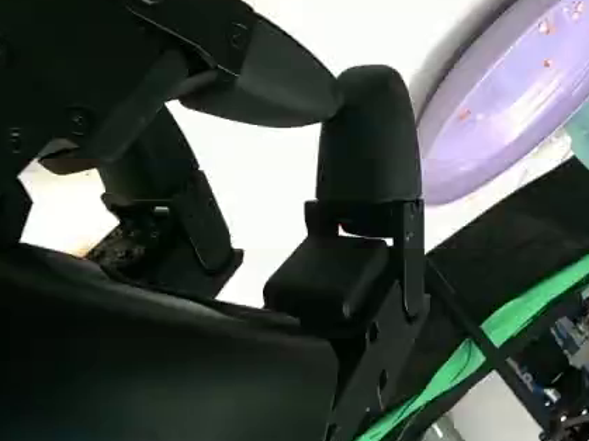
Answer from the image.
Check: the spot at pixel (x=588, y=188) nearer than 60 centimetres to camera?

no

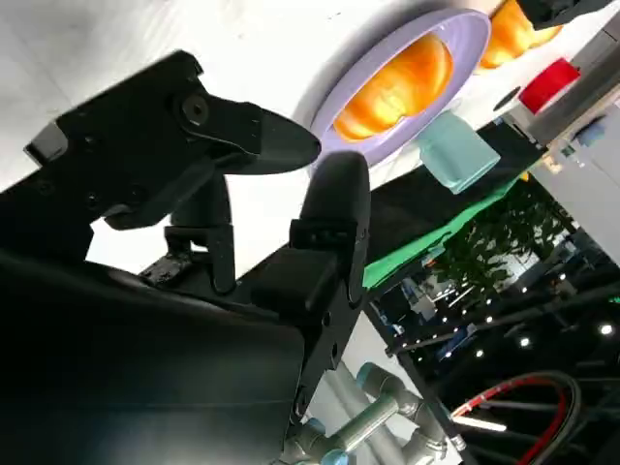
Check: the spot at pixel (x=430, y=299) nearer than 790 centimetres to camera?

yes

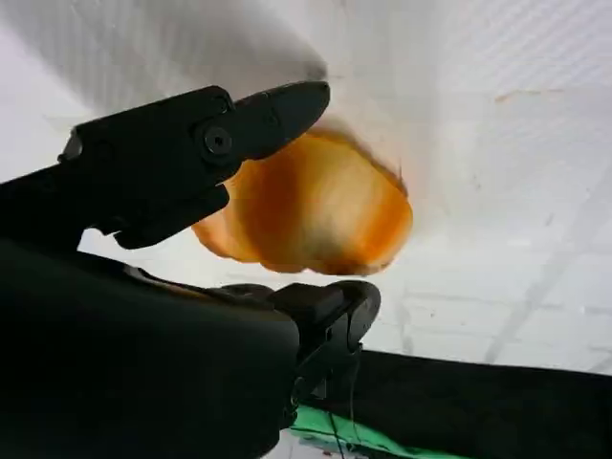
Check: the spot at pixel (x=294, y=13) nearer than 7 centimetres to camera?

no

